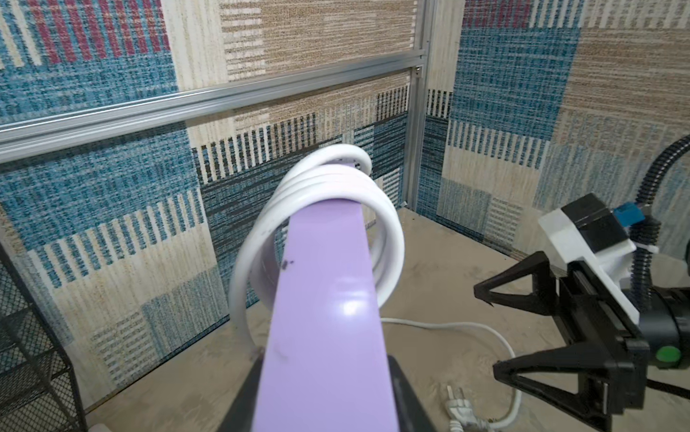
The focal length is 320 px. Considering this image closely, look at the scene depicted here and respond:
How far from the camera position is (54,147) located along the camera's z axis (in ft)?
0.965

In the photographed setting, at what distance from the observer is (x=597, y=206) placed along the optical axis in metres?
0.261

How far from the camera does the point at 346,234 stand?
124 millimetres

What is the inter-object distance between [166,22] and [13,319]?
1.190 feet

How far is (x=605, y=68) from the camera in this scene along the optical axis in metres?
0.542

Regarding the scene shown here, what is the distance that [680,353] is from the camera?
0.268 m

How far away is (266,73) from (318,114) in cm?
13.8

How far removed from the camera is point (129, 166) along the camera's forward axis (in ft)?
1.260

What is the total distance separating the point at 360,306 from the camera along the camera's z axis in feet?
0.317

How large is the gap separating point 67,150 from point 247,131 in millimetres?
233

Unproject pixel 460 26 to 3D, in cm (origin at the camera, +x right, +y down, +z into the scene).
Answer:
(24.4, -38.0, 66.6)

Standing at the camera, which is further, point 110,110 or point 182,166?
point 182,166

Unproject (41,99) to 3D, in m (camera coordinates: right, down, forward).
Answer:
(-0.306, -0.110, 0.294)

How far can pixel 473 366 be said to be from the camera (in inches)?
20.87

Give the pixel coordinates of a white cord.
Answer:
(330,188)

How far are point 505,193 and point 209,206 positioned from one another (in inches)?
24.88

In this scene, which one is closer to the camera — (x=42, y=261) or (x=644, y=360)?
(x=644, y=360)

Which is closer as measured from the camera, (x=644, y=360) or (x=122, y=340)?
(x=644, y=360)
